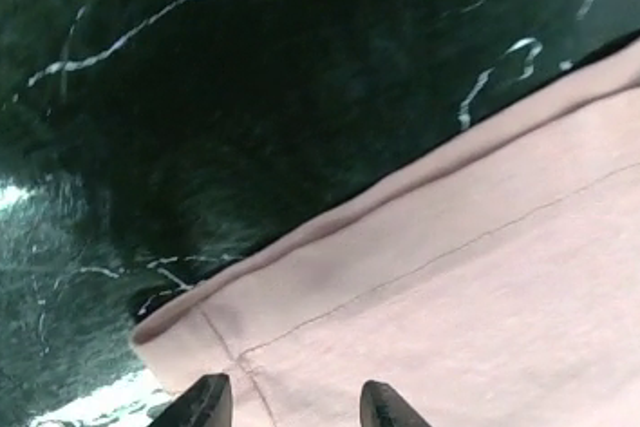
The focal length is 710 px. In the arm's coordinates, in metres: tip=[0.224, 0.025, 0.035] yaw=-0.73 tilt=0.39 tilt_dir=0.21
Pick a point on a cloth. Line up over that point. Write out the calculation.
Cloth: pixel (617, 288)
Going straight down, the gripper lands at: (269, 328)
Error right in the picture ≈ 0.095 m
Error up in the picture ≈ 0.000 m
Picture right, in the arm's axes = (cos(yaw), sin(yaw)) = (cos(-0.73), sin(-0.73)) = (0.745, -0.667)
Picture up, in the arm's axes = (-sin(yaw), cos(yaw)) = (0.667, 0.745)
Move = error right × picture right + error up × picture up = 0.095 × (0.745, -0.667) + 0.000 × (0.667, 0.745) = (0.071, -0.063) m
Target = tip + move = (0.224, 0.025) + (0.071, -0.063) = (0.295, -0.038) m
Distance to move = √(0.071² + (-0.063)²) = 0.095 m
Lined up to begin with (within 0.02 m)? 0.095 ≥ 0.02, so no
